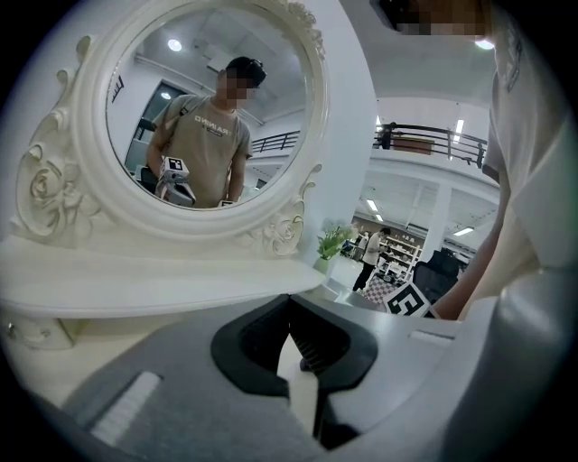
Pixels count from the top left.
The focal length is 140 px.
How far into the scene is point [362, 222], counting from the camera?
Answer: Close to 200.3 in.
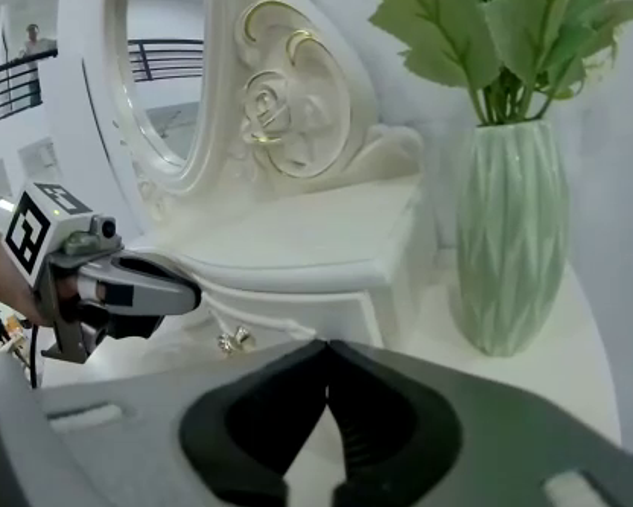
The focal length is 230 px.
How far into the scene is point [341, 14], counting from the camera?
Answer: Close to 5.9 in.
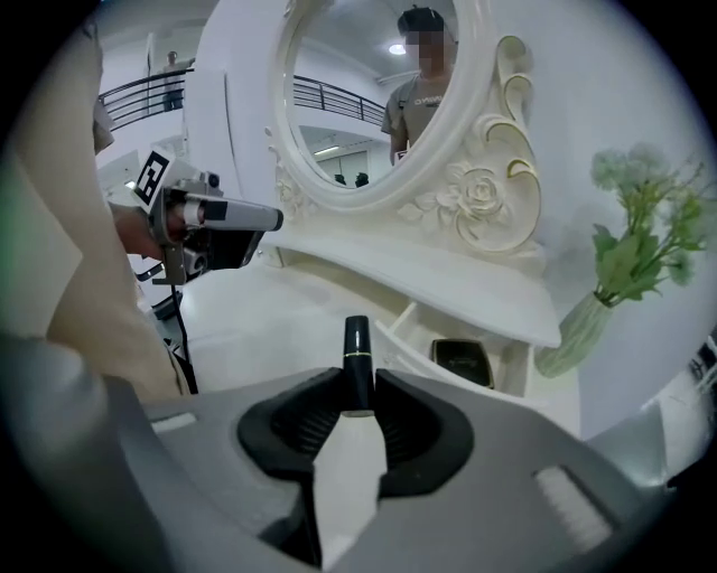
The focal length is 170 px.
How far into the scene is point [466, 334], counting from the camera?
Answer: Close to 7.3 in.
